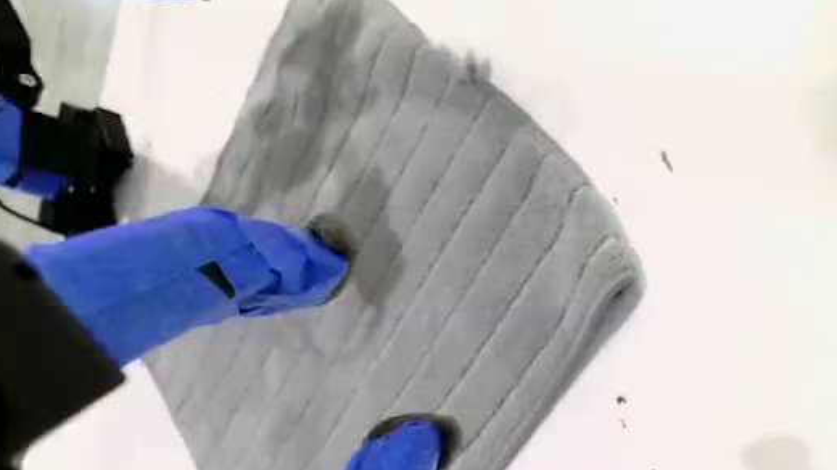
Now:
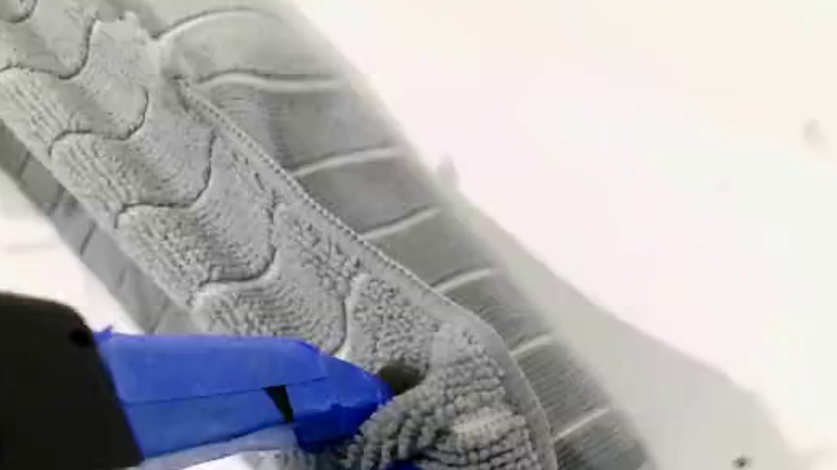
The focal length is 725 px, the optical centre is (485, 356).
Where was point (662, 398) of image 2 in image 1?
[601, 405]
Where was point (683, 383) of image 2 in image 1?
[614, 392]
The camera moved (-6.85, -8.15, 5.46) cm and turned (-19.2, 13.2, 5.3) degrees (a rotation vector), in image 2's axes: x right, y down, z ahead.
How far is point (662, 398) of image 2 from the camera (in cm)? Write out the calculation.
Same point in image 1: (601, 405)
Lens distortion: small
Corrected for the turn = (601, 405) rotated by (19.2, -13.2, -5.3) degrees = (425, 154)
Parallax in y = 154 - 398 = -244 px
Pixels from centre = 154 - 356 = -202 px
Depth = (focal length * move down - pixels from centre * move ahead) / parallax = (725 * (-8.15) - (-202) * 5.46) / (-244) = (-5908.75 - (-1102.92)) / (-244) = -4805.83 / (-244) = 19.7 cm
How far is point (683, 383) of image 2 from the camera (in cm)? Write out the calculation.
Same point in image 1: (614, 392)
Lens distortion: small
Corrected for the turn = (614, 392) rotated by (19.2, -13.2, -5.3) degrees = (437, 139)
Parallax in x = 437 - 683 = -246 px
Pixels from centre = 437 - 485 = -48 px
Depth = (focal length * move right - pixels from centre * move ahead) / parallax = (725 * (-6.85) - (-48) * 5.46) / (-246) = (-4966.25 - (-262.08)) / (-246) = -4704.17 / (-246) = 19.1 cm
